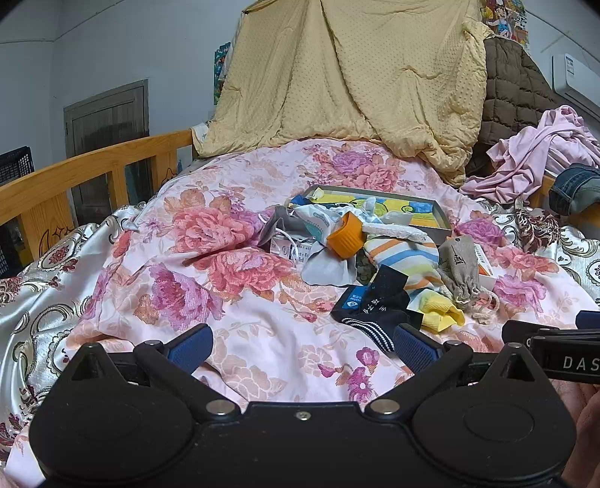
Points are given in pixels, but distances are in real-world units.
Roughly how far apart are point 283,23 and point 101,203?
1.76 meters

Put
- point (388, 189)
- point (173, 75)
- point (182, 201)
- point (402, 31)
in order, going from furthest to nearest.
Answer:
point (173, 75) → point (402, 31) → point (388, 189) → point (182, 201)

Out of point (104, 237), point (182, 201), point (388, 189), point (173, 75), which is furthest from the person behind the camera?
point (173, 75)

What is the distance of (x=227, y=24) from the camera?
1109mm

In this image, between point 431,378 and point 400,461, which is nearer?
point 400,461

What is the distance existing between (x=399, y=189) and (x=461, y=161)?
11.36 inches

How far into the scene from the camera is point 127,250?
0.35 metres

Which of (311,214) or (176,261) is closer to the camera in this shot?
(176,261)

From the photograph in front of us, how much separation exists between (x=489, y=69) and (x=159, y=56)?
174.0 centimetres

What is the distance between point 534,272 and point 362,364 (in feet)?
1.22

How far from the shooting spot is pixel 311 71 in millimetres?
1002

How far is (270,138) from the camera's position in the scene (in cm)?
96.9

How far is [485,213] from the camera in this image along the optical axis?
1.994 feet

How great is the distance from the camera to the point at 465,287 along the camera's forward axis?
34.8cm

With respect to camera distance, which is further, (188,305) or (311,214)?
(311,214)

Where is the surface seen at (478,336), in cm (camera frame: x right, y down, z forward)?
(22.4, 9.9, 30.0)

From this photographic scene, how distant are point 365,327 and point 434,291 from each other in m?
0.15

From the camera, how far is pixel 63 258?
0.30 metres

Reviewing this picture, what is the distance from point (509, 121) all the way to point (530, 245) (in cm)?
59.3

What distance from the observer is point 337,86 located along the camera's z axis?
102.1 cm

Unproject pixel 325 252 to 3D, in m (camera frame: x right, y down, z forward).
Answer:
(0.033, -0.011, 0.431)

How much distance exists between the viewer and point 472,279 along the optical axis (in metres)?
0.35

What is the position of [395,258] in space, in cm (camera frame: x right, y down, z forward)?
(12.2, -0.1, 36.0)
